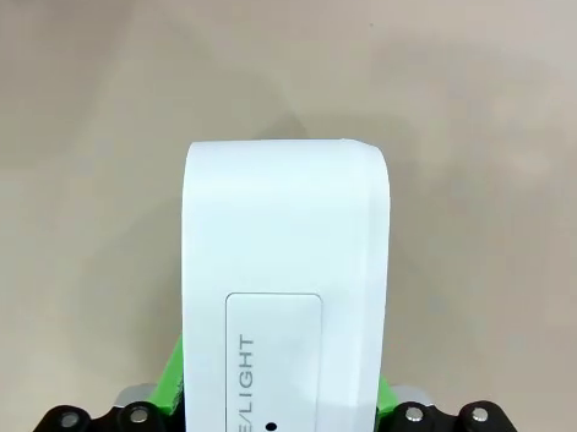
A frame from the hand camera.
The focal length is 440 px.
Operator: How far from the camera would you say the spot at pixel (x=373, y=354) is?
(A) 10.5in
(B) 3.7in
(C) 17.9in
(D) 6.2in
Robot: B
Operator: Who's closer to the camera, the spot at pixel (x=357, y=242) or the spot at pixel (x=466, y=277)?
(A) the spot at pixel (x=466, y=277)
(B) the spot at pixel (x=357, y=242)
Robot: B
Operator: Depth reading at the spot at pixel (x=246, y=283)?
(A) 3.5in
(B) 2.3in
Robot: A
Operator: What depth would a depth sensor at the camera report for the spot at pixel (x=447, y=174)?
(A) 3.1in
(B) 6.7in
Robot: B
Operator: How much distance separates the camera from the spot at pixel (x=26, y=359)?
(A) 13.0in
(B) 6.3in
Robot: B
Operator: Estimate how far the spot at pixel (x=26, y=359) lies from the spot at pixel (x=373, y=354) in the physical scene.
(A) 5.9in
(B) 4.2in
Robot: A
